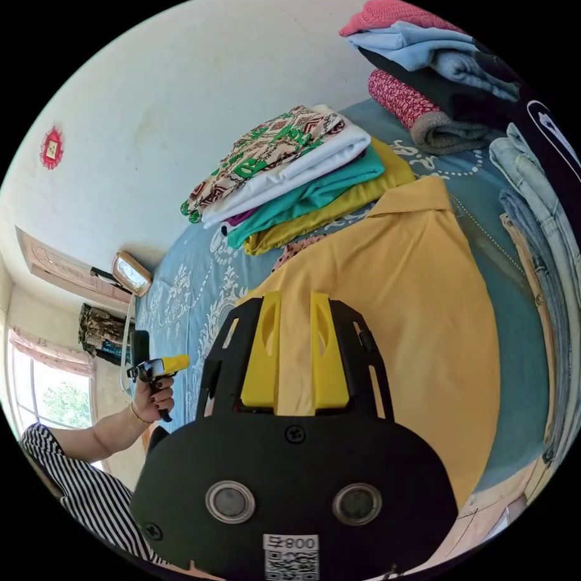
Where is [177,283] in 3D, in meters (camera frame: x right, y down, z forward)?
(-0.548, -0.035, 0.752)

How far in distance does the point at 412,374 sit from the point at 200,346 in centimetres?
52.2

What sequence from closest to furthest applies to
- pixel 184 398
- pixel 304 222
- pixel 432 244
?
pixel 432 244 < pixel 304 222 < pixel 184 398

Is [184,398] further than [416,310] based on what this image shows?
Yes

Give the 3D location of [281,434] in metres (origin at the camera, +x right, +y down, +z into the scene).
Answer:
(-0.003, 0.043, 0.042)

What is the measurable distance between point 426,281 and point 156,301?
1233 mm

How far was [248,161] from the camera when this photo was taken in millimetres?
241

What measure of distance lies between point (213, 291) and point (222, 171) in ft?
1.12

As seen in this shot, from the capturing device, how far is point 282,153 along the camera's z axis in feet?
0.74

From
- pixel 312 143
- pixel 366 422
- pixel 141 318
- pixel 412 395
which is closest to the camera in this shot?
pixel 366 422

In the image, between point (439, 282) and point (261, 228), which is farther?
point (261, 228)

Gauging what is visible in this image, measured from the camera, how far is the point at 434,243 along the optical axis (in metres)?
0.17

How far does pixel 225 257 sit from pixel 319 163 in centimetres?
41.0

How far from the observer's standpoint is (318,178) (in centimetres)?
25.6

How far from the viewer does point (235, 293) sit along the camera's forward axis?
17.26 inches

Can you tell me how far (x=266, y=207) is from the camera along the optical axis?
30.2 centimetres

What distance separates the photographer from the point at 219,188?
0.26m

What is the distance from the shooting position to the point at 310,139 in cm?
21.0

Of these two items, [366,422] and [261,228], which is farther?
[261,228]

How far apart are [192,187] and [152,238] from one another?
506 mm

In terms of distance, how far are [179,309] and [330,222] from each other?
26.11 inches

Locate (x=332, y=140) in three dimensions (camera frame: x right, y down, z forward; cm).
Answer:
(5.6, -20.9, 18.9)

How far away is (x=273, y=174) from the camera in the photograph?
240mm
